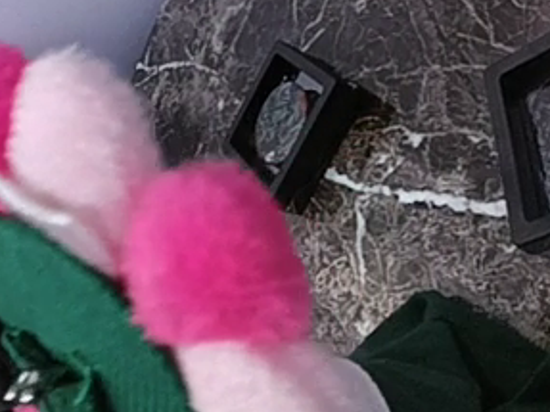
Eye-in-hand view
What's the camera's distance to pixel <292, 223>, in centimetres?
It's roughly 32.8 centimetres from the lens.
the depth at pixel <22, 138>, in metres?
The camera is 0.059 metres from pixel <22, 138>.
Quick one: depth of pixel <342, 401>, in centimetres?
Roughly 6.0 centimetres.
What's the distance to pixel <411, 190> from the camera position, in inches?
That's 10.5 inches.
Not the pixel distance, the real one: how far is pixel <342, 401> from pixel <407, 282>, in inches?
It comes to 8.0 inches.
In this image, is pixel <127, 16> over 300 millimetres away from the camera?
Yep.
